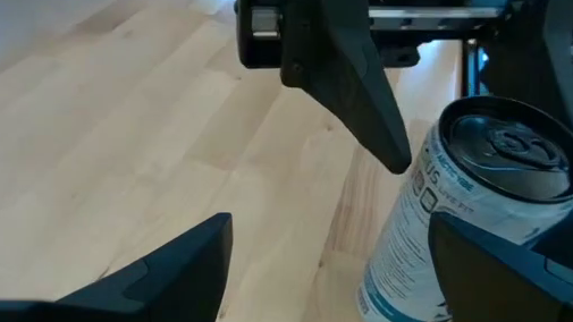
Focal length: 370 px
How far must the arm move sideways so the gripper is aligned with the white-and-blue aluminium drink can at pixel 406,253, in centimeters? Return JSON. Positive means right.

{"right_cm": 4.4}

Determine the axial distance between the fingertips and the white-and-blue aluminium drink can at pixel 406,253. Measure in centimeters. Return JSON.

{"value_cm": 5.2}

